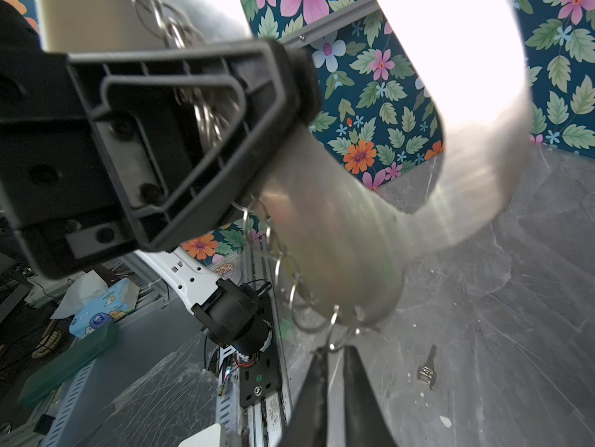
Of the spot at column 160, row 331 and the spot at column 239, row 206, which is a longer way from the camera? Answer in a sentence.
=> That's the spot at column 160, row 331.
Report the depth value at the spot at column 376, row 31. (in metres) Answer in a sentence.
=> It's 0.564 m away.
Is it the spot at column 252, row 160 or the spot at column 246, row 405 that's closer to the camera? Tell me briefly.
=> the spot at column 252, row 160
The spot at column 219, row 137 is how far from the camera, in metres? Tell me briefly.
=> Around 0.082 m.
Checking: how far is the spot at column 259, row 365 from my camera right now, in metres? Answer in a sentence.
=> That's 0.460 m.
